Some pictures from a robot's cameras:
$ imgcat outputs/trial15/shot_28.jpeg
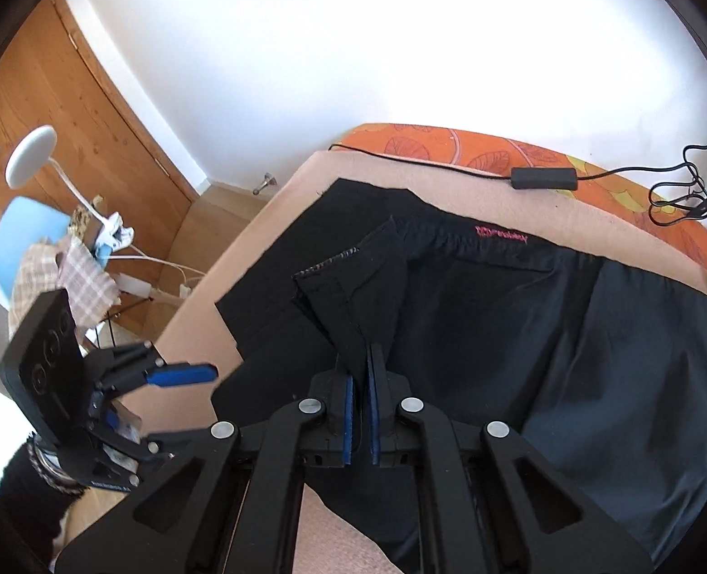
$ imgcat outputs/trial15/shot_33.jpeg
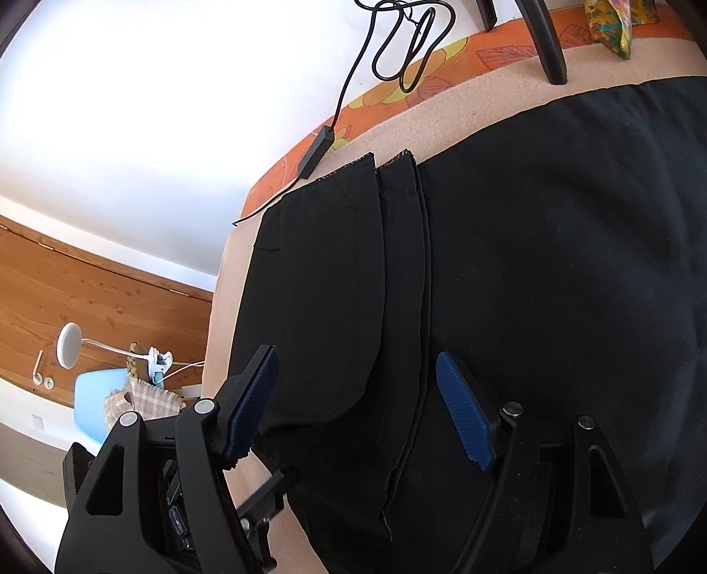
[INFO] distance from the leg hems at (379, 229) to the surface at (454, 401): 10 cm
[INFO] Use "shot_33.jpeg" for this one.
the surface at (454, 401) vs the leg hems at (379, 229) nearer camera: The surface at (454, 401)
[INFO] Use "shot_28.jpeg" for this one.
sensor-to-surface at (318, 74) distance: 35 cm
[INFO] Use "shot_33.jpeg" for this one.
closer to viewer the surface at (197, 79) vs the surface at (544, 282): The surface at (544, 282)
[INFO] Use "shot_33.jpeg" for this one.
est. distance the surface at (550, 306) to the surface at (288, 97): 34 cm
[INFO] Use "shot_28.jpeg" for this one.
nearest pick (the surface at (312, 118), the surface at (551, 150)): The surface at (551, 150)
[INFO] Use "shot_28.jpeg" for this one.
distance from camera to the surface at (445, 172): 27 cm
